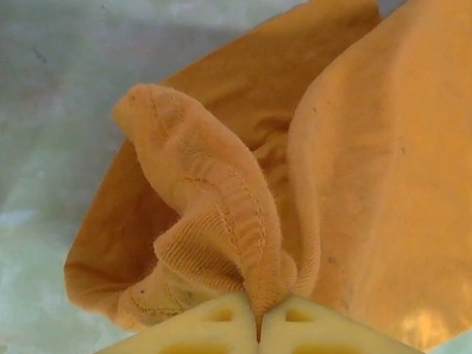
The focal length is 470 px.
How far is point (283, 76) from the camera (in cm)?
28.8
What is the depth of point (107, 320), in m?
0.242
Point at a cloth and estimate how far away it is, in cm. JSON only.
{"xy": [450, 181], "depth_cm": 30.8}
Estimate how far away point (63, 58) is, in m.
0.254
